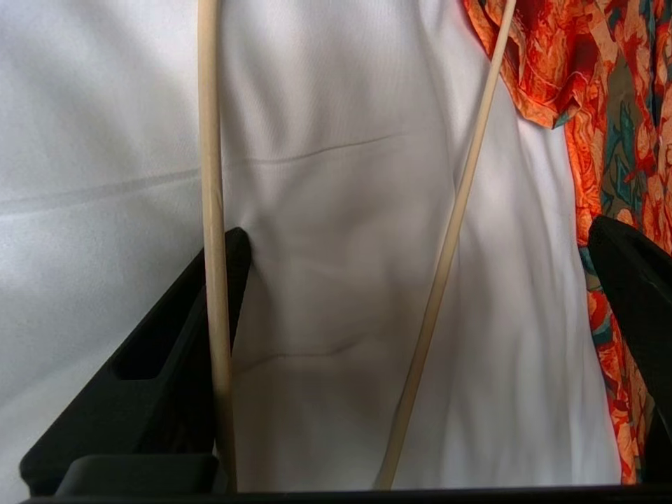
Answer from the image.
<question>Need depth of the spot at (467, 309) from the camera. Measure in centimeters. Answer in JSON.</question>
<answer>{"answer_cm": 15.7}</answer>
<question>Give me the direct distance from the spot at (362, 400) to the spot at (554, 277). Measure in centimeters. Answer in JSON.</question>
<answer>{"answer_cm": 15.0}</answer>
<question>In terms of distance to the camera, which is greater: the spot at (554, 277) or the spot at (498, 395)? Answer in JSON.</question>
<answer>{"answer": "spot at (554, 277)"}</answer>
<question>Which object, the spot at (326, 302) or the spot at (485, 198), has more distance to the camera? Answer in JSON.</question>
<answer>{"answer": "spot at (485, 198)"}</answer>
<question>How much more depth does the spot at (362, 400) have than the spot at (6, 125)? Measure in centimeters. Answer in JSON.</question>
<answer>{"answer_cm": 5.2}</answer>
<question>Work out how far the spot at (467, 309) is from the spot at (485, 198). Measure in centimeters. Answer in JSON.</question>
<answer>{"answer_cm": 4.6}</answer>
